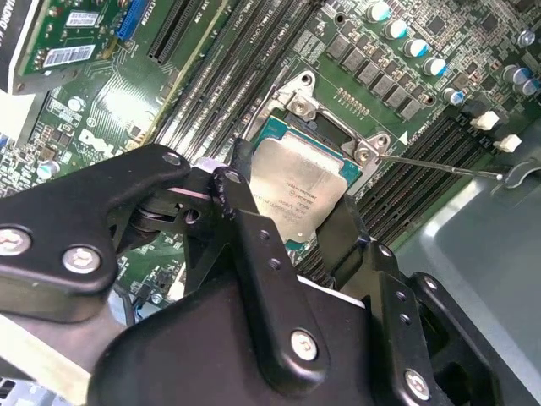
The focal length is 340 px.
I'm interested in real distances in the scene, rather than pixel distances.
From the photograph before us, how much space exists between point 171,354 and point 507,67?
0.694 feet

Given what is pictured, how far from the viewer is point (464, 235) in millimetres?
196

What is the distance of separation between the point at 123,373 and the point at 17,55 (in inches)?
4.30

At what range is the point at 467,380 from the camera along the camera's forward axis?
3.49 inches

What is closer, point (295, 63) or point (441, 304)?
point (441, 304)

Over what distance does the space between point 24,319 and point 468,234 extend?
21.0 cm

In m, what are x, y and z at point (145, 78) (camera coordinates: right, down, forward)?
(-0.065, -0.065, 0.176)

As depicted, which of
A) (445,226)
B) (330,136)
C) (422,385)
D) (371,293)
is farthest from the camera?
(445,226)

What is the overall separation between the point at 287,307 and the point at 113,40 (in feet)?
0.51

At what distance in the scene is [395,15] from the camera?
164mm

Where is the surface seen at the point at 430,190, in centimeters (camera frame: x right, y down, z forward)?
(10.1, -0.7, 20.8)

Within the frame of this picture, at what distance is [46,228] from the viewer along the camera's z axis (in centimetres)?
6.1

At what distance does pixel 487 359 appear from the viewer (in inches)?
3.51

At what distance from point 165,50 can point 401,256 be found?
0.19 m

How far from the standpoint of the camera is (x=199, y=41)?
168mm

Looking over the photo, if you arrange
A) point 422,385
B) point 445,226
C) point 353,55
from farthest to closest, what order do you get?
point 445,226 → point 353,55 → point 422,385

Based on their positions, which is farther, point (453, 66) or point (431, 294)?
point (453, 66)

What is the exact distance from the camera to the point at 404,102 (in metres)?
0.18

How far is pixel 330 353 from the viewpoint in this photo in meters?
0.07

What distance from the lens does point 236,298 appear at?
0.07m

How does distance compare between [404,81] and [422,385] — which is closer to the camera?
[422,385]

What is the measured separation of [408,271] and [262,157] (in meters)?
0.14

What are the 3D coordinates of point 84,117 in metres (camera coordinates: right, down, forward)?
(-0.104, -0.047, 0.185)
